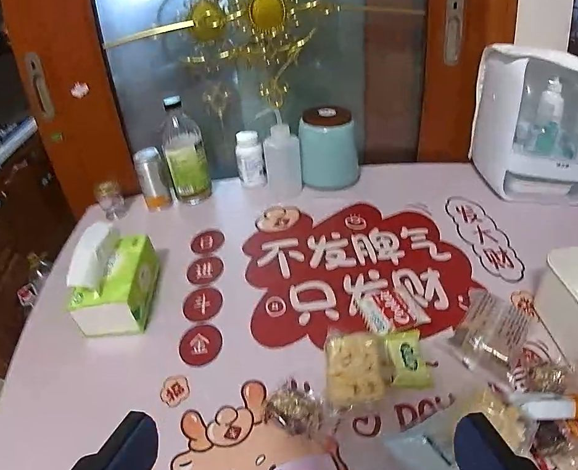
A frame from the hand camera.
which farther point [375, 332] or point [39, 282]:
point [39, 282]
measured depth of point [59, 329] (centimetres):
47.8
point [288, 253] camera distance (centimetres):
56.2
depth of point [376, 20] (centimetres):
63.5
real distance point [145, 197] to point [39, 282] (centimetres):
114.1
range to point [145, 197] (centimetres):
68.3
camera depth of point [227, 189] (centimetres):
73.4
